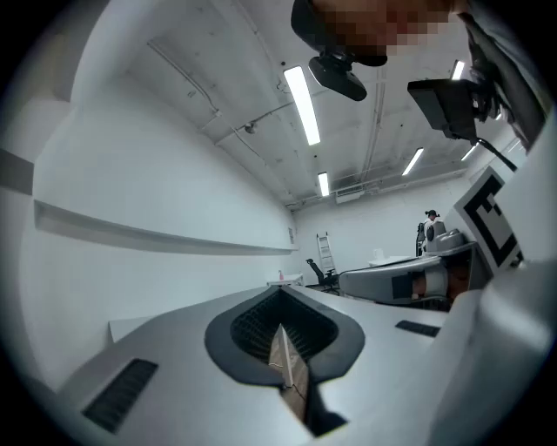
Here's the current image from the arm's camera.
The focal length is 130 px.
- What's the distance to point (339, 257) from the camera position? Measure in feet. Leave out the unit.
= 14.0
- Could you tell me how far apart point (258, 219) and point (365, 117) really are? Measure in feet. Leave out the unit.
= 10.2
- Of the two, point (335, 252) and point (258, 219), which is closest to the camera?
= point (258, 219)
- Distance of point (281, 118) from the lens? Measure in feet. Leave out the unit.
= 6.3
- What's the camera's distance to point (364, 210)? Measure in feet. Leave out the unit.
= 13.8
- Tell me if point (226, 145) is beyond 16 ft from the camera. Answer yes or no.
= No
